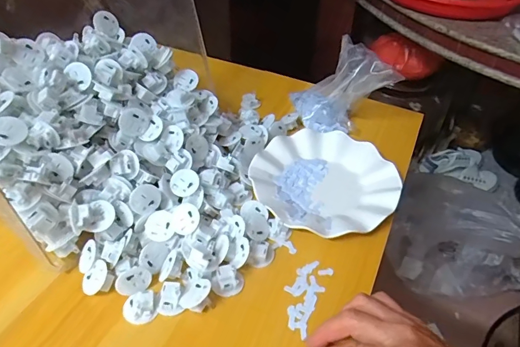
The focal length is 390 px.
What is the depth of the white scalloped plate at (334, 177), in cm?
51.1
